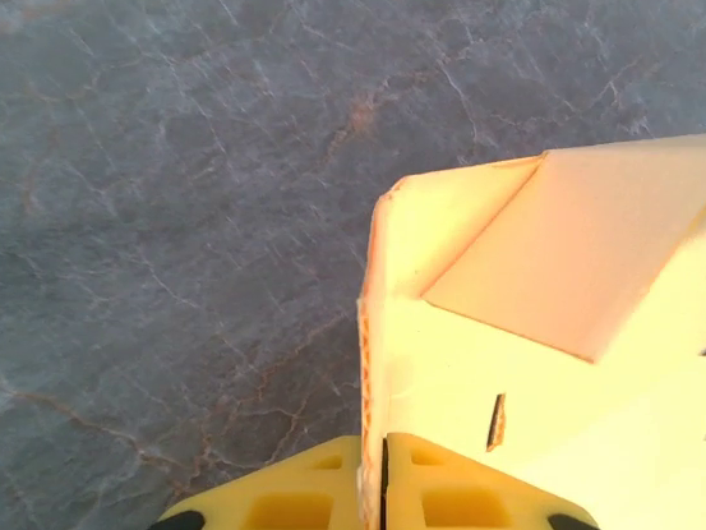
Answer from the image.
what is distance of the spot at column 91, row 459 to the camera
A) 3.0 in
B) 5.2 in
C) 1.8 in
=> B
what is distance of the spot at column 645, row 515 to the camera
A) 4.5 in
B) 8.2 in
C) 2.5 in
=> B
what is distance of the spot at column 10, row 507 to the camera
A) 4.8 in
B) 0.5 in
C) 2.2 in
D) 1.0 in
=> A
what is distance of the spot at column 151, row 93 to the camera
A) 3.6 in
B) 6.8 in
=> B
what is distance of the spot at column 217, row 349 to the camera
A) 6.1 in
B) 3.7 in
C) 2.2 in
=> A
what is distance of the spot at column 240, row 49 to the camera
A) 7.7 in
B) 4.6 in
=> A
